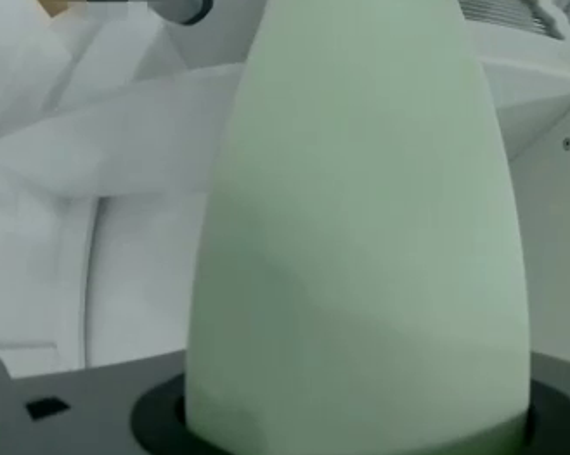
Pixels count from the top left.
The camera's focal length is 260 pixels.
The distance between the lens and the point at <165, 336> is 42 cm.
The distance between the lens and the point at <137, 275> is 46 cm.
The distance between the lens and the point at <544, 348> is 22 cm.
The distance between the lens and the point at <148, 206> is 48 cm.
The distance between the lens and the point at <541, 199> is 23 cm.
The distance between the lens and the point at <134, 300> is 45 cm.
